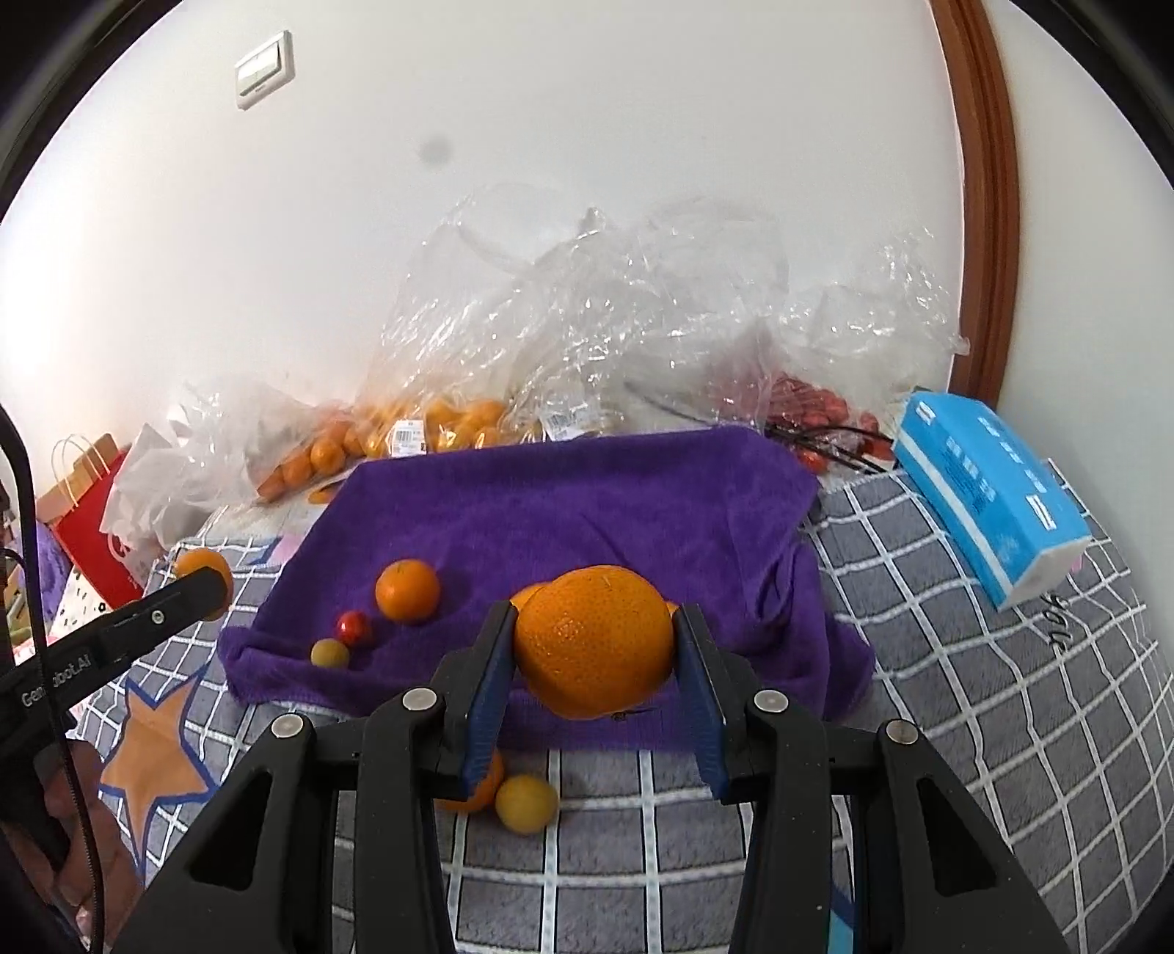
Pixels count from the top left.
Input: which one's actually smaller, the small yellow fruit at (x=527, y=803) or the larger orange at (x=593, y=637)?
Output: the small yellow fruit
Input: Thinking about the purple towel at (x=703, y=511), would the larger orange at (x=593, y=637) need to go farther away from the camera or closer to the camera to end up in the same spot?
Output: farther
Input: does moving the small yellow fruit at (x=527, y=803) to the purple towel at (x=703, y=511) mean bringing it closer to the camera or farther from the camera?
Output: farther
